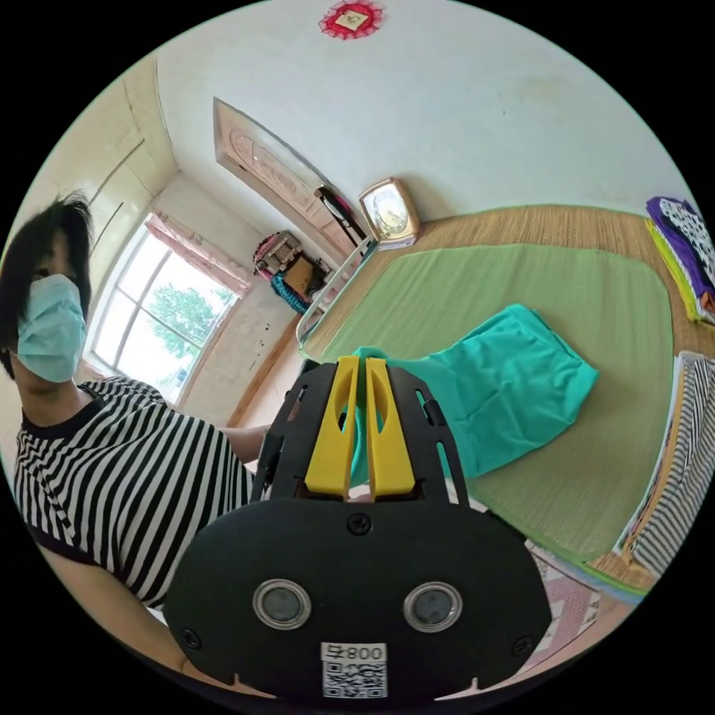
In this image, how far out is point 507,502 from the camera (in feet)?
0.90

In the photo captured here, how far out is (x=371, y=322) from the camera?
35.64 inches

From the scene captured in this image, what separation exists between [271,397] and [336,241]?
7.174ft

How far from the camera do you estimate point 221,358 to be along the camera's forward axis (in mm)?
2833

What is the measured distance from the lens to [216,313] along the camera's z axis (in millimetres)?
2721

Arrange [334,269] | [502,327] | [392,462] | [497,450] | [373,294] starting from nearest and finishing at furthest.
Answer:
[392,462], [497,450], [502,327], [373,294], [334,269]

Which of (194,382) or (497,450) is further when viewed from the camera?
(194,382)

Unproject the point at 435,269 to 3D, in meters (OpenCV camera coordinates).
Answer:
(0.324, -0.380, 0.777)

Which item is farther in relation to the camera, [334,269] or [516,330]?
[334,269]

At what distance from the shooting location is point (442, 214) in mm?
914

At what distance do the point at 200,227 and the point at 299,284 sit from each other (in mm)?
1813

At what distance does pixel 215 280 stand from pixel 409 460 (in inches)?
131.23

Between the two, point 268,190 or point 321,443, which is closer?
point 321,443

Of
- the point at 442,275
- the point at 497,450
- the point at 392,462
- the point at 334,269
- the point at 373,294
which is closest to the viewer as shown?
the point at 392,462

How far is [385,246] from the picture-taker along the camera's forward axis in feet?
4.00

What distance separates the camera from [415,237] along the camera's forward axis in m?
1.01

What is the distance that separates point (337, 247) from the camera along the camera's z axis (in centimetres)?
213.5

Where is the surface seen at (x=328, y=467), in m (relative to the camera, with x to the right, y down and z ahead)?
(-0.009, 0.035, 0.064)

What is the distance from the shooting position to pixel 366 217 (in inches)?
45.91

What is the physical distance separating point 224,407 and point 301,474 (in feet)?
12.39

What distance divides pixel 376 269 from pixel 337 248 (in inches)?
49.98

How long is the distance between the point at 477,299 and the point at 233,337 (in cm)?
319.5

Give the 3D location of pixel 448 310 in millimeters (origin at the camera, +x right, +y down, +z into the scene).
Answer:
(302, -171, 633)
